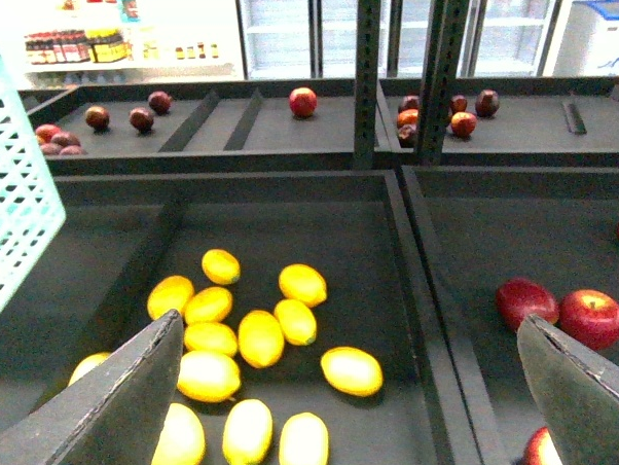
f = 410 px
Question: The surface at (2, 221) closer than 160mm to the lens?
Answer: No

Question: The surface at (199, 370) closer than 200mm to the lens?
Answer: No

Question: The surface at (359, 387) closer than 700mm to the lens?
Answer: Yes

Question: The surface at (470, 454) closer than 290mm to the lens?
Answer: No

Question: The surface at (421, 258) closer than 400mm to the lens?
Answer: No

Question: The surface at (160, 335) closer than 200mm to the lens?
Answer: Yes

